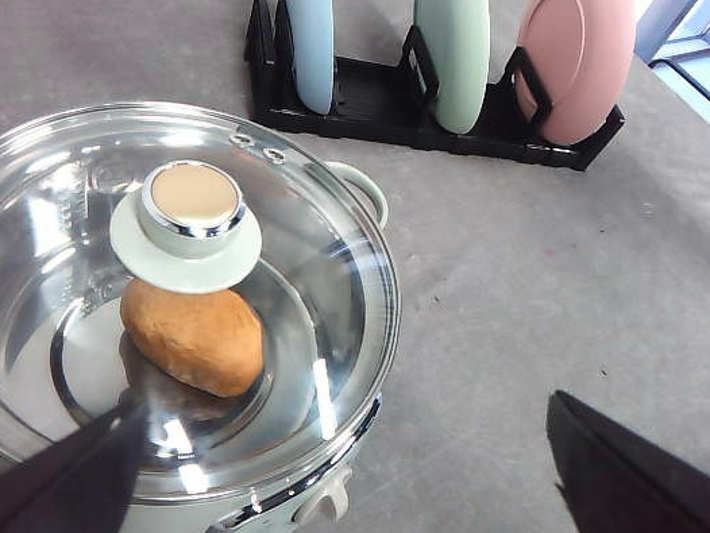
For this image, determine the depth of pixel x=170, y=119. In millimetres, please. roughly 375 millimetres
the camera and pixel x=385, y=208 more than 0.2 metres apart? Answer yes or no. yes
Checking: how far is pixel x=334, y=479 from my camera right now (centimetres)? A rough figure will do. roughly 31 centimetres
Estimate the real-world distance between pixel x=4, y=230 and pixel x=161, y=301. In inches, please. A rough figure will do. roughly 4 inches
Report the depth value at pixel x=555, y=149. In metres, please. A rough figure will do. roughly 0.72 metres
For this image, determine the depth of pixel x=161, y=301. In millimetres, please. roughly 335 millimetres
